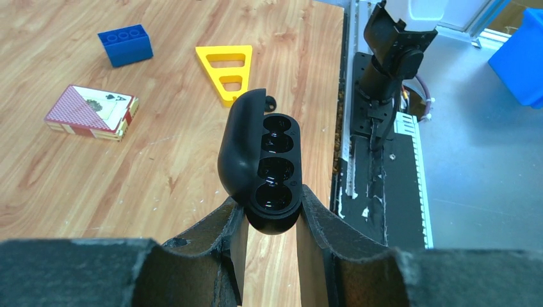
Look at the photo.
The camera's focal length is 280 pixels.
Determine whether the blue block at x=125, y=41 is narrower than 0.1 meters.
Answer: Yes.
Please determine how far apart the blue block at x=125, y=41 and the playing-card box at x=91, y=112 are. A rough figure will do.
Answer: 0.13 meters.
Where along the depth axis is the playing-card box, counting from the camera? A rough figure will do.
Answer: 0.36 meters.
